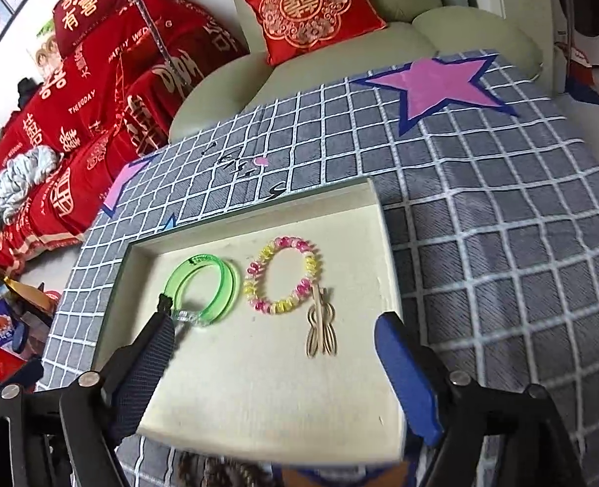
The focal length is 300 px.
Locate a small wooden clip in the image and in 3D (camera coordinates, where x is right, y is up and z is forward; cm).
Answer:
[321,328], at (1.7, -6.3, 22.0)

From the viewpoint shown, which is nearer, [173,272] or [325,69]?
[173,272]

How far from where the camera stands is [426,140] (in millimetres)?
288

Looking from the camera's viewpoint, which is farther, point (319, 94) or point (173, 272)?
point (319, 94)

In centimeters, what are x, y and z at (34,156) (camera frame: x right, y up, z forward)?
(-182.2, 60.3, 144.0)

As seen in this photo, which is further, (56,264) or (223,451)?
(56,264)

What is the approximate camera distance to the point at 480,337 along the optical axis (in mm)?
174

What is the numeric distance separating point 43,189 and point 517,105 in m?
2.063

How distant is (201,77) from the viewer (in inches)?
41.59

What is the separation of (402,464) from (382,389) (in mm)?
56

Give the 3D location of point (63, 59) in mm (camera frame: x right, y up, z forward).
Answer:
(-1405, 1130, 1167)

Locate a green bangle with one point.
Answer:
(203,290)

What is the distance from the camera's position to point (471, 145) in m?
0.265

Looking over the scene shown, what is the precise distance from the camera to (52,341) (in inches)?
13.56

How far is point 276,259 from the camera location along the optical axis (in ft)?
0.891

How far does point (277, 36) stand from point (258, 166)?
0.728 m

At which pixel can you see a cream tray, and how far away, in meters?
[385,246], 0.208 meters

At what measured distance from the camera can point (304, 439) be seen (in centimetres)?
17.8

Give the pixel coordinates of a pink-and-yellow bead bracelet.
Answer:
[282,276]

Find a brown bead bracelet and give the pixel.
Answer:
(227,483)

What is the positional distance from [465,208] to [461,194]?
1.6cm

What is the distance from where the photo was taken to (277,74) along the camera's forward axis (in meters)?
0.807
